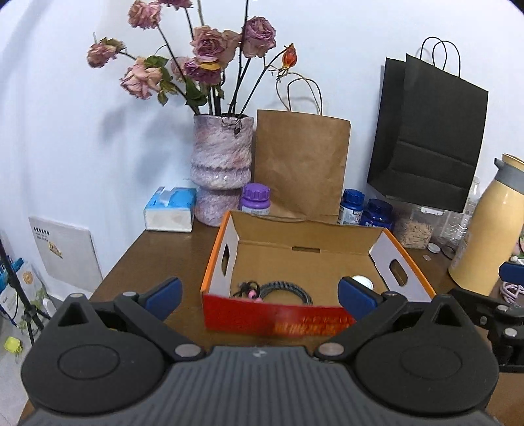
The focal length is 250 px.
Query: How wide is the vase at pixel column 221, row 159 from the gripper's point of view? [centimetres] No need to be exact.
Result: 13
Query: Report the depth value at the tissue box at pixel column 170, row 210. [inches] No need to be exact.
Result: 19
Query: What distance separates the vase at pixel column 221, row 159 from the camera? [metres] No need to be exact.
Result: 0.46
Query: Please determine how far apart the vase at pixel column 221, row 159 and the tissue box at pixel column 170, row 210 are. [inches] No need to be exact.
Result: 6
